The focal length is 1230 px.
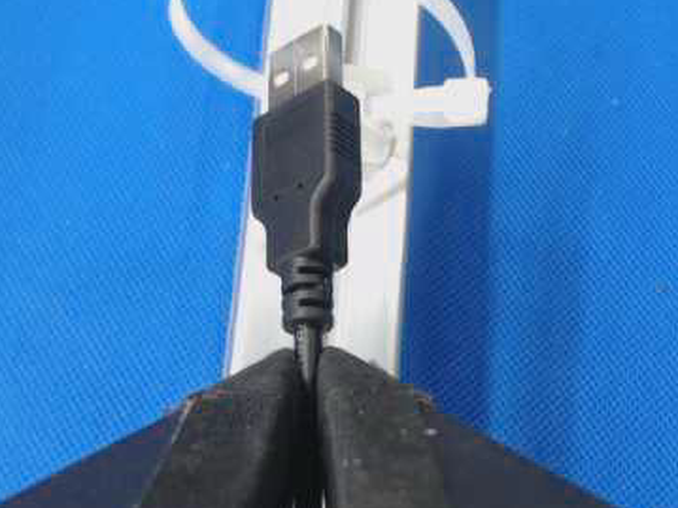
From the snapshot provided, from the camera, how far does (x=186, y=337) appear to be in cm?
24.1

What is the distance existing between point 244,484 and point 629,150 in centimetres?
19.6

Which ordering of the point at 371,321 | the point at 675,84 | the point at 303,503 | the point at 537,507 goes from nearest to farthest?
the point at 537,507, the point at 303,503, the point at 371,321, the point at 675,84

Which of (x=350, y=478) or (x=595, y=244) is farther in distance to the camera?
(x=595, y=244)

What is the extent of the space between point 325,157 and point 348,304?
0.244ft

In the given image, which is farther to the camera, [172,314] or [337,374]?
[172,314]

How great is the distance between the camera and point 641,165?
271 millimetres

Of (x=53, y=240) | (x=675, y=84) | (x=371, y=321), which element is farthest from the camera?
(x=675, y=84)

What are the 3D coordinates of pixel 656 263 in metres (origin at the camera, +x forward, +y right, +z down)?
(0.260, 0.067, 0.002)

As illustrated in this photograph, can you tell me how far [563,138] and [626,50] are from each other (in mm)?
30

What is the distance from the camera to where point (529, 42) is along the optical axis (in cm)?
28.3

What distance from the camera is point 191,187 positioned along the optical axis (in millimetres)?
256

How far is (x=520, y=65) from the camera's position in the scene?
28.0 cm

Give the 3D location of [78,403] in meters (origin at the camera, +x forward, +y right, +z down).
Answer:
(0.232, -0.050, 0.028)

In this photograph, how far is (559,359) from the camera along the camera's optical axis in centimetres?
24.8

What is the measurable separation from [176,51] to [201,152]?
0.084 feet

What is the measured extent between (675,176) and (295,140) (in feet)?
0.464

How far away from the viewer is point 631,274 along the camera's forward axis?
258 millimetres

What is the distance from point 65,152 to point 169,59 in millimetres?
32

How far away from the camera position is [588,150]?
271mm

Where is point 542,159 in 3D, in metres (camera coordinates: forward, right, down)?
(0.269, 0.044, -0.020)

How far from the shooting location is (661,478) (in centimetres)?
23.8

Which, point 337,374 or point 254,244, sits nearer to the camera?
point 337,374
